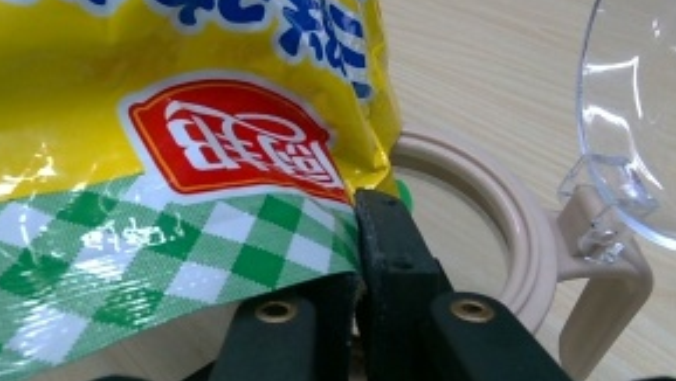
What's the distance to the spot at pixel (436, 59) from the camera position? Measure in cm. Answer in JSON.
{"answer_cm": 35.0}
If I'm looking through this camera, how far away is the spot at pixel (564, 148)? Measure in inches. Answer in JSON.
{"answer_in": 11.4}
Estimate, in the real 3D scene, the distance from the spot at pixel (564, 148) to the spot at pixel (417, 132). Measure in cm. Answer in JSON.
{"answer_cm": 18.6}
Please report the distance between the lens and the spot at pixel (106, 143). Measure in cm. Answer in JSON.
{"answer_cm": 7.0}
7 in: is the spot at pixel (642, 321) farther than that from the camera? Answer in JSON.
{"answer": true}
